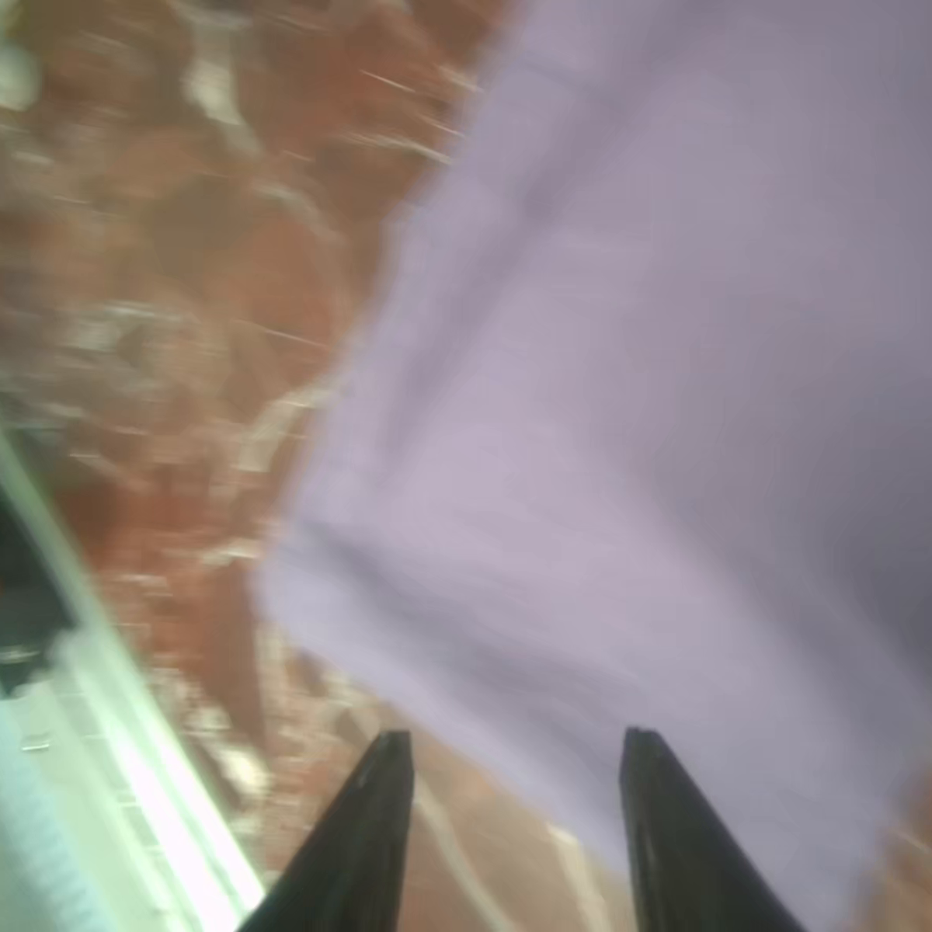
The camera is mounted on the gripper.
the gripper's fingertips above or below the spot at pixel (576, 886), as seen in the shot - above
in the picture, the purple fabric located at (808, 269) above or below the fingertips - above
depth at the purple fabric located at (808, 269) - 18.6 centimetres
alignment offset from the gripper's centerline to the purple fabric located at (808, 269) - 10.2 centimetres right, 6.2 centimetres up
